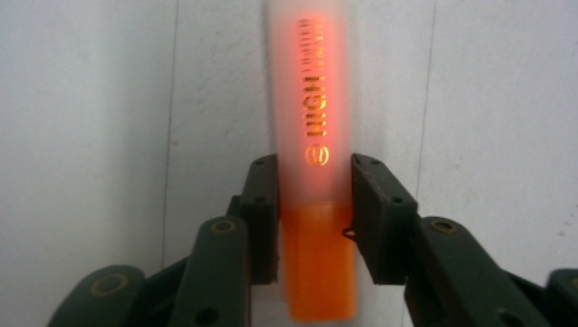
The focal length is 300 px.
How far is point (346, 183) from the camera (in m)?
0.09
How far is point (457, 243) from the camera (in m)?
0.06
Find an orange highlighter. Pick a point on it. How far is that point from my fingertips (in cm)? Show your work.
Where the fingertips would meet: at (311, 180), depth ≈ 11.2 cm
Orange highlighter: at (307, 30), depth ≈ 7.9 cm
Forward = object depth − fingertip depth = 7.9 − 11.2 = -3.3 cm
Right of the fingertips ≈ -0.4 cm
Down from the fingertips ≈ -4.2 cm
Straight-line distance = √(forward² + right² + down²) = √((-3.3)² + (-0.4)² + (-4.2)²) = 5.4 cm
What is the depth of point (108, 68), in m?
0.11
